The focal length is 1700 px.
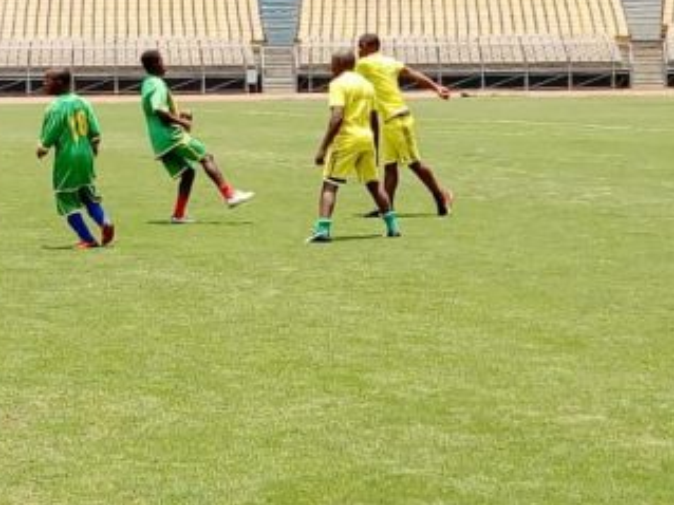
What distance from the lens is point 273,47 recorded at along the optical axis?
5102 cm

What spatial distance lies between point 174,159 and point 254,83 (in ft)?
108

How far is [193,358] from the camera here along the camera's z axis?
29.2 ft

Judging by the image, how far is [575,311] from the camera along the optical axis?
33.6 feet

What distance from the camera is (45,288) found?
1156 cm

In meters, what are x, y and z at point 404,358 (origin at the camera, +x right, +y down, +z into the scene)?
(0.35, 0.55, 8.88)

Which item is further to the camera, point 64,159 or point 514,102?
point 514,102

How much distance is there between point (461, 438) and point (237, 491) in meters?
1.21

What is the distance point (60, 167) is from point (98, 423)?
271 inches

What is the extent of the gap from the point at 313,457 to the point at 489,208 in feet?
32.4

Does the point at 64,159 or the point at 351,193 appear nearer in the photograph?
the point at 64,159

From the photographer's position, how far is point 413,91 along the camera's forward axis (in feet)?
154

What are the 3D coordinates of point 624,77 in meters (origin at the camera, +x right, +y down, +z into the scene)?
(8.33, -5.09, 49.21)

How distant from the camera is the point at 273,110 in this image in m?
37.9

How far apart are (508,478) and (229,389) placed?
2.03 m

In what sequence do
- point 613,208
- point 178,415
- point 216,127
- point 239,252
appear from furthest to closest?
point 216,127 > point 613,208 > point 239,252 > point 178,415

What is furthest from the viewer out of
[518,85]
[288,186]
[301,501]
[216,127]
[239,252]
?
[518,85]

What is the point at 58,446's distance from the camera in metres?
7.00

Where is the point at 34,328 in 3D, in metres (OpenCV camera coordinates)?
(-1.77, 0.45, 9.94)

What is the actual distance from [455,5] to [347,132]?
39.2 meters

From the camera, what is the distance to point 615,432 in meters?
7.14

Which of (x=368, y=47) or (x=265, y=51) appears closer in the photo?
(x=368, y=47)

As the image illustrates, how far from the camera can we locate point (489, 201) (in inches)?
670
